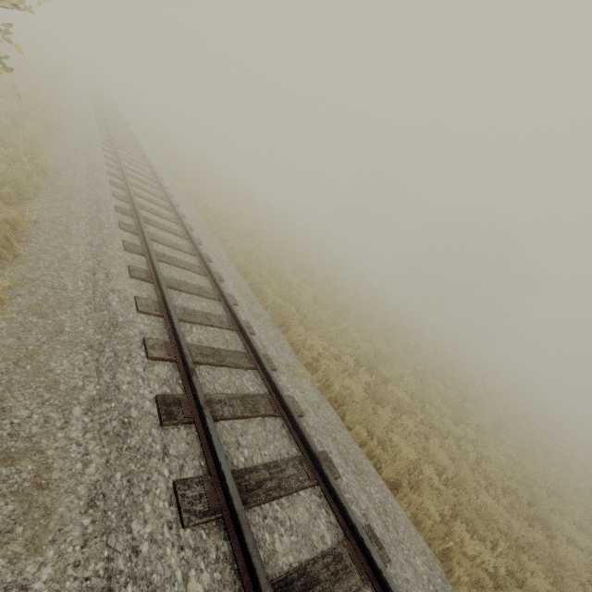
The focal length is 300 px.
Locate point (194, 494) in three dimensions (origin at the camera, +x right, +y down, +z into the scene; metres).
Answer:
(-1.01, 1.98, 2.96)

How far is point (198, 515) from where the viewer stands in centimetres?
282

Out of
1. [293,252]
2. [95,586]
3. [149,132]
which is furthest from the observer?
[149,132]

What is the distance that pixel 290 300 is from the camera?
10906 mm

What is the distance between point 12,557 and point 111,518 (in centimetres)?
63

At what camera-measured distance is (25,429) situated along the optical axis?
9.04 ft

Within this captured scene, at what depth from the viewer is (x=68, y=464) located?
8.96ft

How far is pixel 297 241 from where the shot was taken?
89.7 feet

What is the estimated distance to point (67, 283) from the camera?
4.69 m

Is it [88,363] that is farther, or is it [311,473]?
[311,473]

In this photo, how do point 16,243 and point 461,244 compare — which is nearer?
point 16,243

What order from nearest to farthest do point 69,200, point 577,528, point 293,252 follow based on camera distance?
1. point 69,200
2. point 577,528
3. point 293,252

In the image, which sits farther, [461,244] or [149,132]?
[461,244]

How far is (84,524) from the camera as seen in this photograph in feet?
8.06

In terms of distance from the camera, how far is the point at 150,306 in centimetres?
510

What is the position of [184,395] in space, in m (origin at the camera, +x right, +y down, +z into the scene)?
(-1.48, 1.32, 3.93)

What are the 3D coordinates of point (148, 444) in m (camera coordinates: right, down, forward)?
(-1.58, 1.59, 3.17)

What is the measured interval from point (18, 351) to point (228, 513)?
2.94 m

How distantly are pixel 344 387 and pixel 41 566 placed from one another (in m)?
6.46

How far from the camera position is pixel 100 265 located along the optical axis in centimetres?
550
